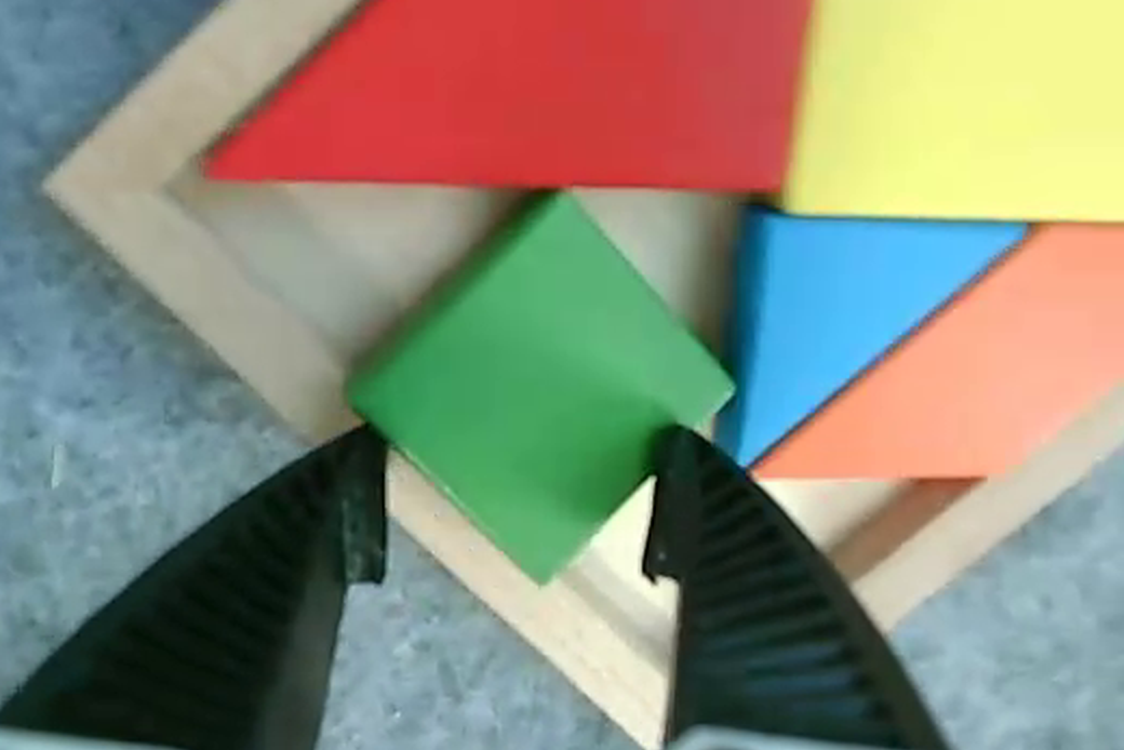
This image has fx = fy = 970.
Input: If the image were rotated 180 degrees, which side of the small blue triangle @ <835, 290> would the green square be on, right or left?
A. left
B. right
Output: B.
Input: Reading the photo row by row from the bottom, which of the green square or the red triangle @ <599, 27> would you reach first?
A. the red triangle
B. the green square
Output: B.
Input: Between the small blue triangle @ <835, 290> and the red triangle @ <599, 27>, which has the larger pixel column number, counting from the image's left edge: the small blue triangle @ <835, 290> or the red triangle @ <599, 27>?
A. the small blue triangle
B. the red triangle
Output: A.
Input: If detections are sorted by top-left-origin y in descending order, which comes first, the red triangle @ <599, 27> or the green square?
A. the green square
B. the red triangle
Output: A.
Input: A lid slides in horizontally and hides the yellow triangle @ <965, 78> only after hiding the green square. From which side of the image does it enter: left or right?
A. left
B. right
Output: A.
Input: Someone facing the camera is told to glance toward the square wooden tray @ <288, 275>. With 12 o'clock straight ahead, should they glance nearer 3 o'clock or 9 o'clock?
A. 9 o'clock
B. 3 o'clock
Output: B.
